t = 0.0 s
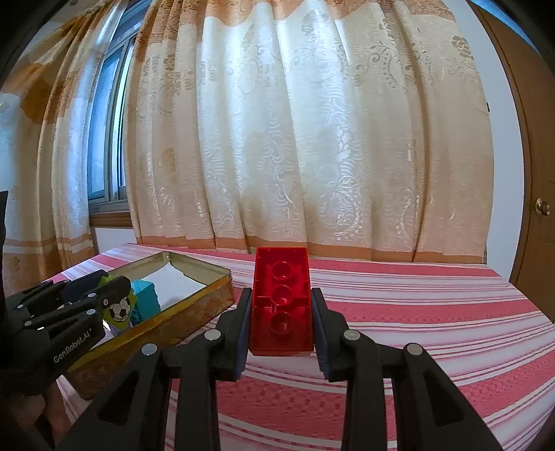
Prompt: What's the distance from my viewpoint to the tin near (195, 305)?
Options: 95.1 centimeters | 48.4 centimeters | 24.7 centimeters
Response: 24.7 centimeters

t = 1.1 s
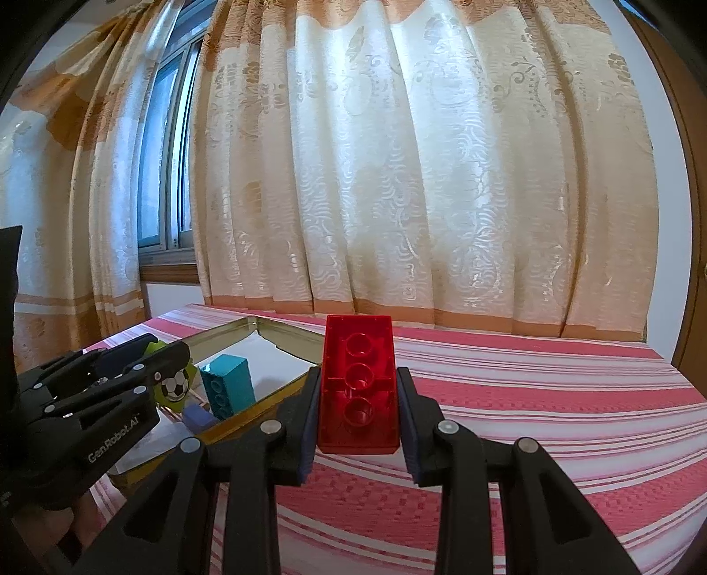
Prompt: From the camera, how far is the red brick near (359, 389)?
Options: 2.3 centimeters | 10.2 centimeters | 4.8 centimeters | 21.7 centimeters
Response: 10.2 centimeters

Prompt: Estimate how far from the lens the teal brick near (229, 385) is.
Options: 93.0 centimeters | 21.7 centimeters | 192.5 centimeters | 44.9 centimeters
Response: 21.7 centimeters

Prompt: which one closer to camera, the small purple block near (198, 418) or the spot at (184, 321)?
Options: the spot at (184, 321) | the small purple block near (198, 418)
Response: the small purple block near (198, 418)

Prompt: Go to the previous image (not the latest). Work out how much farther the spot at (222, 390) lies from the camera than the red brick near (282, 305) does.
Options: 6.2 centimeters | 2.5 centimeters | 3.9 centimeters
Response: 6.2 centimeters

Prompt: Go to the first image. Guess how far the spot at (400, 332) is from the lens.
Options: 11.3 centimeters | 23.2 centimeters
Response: 23.2 centimeters

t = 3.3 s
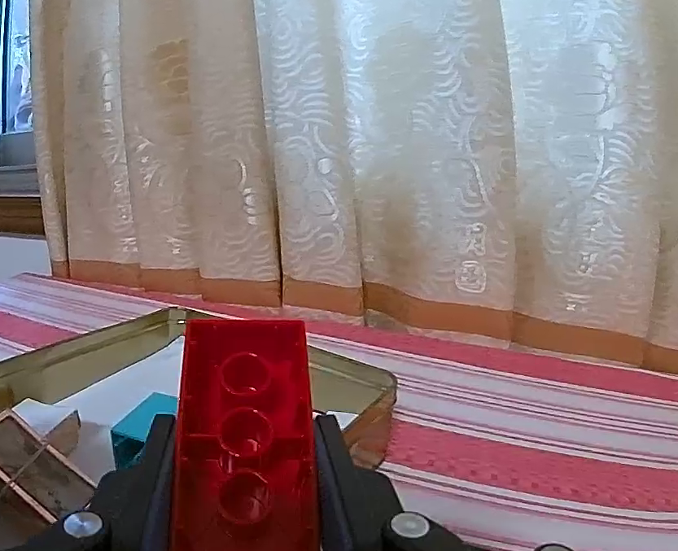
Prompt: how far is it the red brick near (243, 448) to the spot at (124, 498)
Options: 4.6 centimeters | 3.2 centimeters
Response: 3.2 centimeters

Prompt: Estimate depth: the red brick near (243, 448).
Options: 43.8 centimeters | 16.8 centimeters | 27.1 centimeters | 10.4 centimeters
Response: 10.4 centimeters

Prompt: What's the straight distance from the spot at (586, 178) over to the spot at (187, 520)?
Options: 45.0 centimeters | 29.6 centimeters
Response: 45.0 centimeters

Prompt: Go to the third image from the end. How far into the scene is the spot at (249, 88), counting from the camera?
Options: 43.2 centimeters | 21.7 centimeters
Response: 43.2 centimeters

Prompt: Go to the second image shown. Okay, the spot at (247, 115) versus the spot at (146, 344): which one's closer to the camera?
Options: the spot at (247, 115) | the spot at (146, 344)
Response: the spot at (146, 344)

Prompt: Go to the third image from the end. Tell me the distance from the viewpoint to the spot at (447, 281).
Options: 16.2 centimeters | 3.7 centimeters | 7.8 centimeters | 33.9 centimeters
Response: 33.9 centimeters

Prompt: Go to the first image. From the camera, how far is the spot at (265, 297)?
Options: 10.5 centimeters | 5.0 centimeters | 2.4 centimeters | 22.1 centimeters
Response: 10.5 centimeters

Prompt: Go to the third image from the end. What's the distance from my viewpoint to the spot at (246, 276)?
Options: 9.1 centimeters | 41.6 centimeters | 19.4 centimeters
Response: 41.6 centimeters

